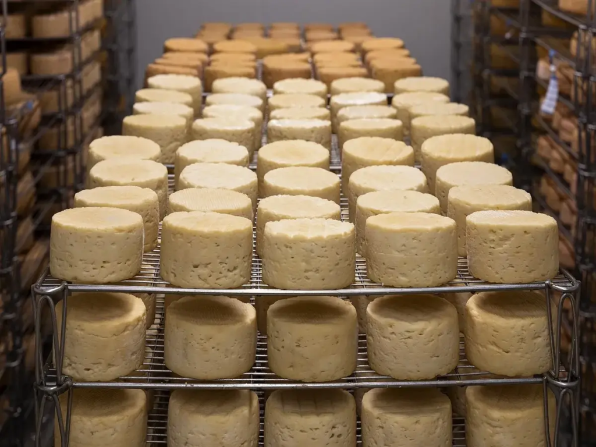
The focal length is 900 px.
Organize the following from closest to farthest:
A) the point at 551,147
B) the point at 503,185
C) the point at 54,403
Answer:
the point at 54,403 < the point at 503,185 < the point at 551,147

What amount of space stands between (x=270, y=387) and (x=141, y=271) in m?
0.46

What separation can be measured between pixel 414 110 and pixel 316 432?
1634mm

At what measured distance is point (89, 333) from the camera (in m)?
2.07

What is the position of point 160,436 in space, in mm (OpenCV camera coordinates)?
(-378, 583, 2463)

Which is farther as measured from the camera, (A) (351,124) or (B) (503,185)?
(A) (351,124)

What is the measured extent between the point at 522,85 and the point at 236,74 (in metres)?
1.56

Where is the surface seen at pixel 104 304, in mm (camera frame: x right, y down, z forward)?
(-471, 197, 2184)

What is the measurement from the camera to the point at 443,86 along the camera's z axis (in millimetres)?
3836

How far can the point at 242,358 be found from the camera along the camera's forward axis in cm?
210

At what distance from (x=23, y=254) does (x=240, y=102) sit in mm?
1252

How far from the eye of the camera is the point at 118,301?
2203mm

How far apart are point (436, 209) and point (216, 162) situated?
793 millimetres

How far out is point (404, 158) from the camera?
2.90 m

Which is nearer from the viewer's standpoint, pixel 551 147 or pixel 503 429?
pixel 503 429

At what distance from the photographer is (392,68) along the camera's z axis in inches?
165

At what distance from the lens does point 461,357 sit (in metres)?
2.38

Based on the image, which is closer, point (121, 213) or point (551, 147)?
point (121, 213)

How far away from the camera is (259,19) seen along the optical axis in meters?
6.52

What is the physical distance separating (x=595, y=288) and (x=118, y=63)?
144 inches

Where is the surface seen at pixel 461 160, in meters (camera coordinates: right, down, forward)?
(0.52, -0.20, 2.83)

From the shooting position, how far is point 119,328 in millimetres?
2072

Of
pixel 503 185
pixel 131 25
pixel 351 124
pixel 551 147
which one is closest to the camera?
pixel 503 185
